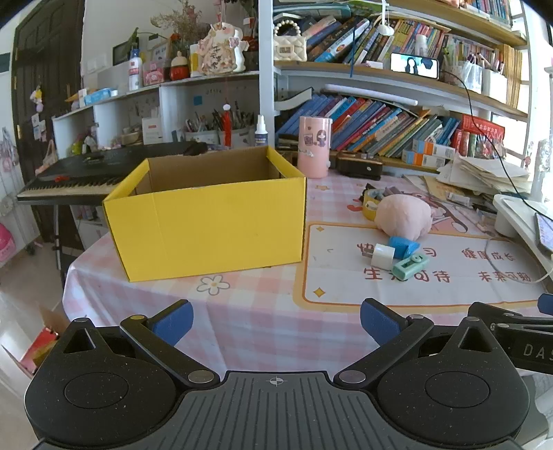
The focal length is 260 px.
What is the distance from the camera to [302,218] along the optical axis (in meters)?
0.31

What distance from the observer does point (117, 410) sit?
41 mm

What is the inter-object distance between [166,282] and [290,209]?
0.18 m

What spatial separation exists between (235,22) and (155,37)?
1.493 feet

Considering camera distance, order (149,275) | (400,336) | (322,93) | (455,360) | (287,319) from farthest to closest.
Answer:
(322,93)
(149,275)
(287,319)
(400,336)
(455,360)

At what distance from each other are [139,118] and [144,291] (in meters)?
1.13

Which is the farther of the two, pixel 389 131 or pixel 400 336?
pixel 389 131

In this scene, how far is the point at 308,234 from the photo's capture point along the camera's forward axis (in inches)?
15.98

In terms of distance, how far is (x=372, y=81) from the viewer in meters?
0.69

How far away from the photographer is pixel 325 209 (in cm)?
48.8

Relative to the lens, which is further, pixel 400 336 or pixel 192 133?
pixel 192 133

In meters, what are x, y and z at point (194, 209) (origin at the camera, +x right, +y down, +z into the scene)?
(-0.091, -0.031, 0.271)

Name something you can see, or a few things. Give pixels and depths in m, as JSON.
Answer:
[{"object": "white charger plug", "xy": [382, 256], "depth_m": 0.319}, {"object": "yellow tape roll", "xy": [372, 204], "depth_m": 0.395}, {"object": "mint green correction tape", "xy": [410, 266], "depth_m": 0.307}, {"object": "pink plush toy", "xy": [404, 216], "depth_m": 0.345}, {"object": "pink tumbler", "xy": [314, 147], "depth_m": 0.614}, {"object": "keyboard", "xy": [69, 175], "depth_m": 0.733}]

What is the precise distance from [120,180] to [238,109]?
0.52 metres

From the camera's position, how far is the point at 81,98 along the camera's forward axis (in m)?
0.82

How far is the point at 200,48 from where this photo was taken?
61.7cm

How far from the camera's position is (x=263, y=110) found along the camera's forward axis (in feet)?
2.28

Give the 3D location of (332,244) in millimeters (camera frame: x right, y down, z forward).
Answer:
(81, 9, 381)
